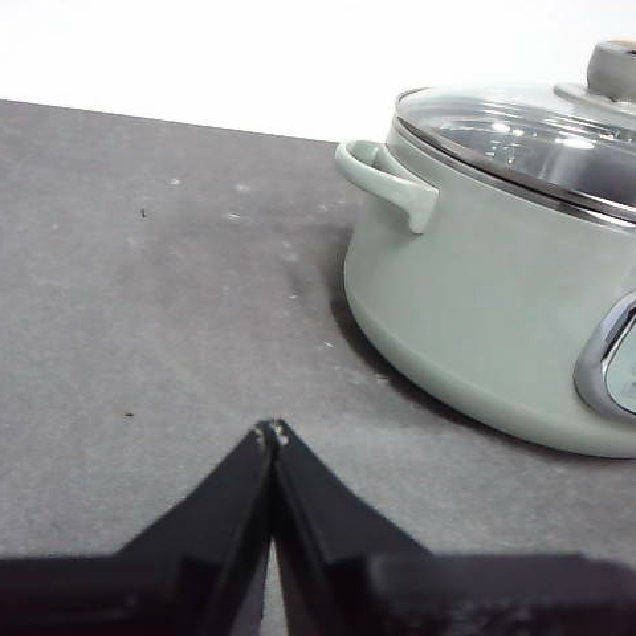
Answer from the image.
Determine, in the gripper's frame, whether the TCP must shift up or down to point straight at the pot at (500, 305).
Down.
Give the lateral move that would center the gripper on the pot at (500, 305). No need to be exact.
Right by 11 cm.
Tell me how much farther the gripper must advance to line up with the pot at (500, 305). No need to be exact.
16 cm.
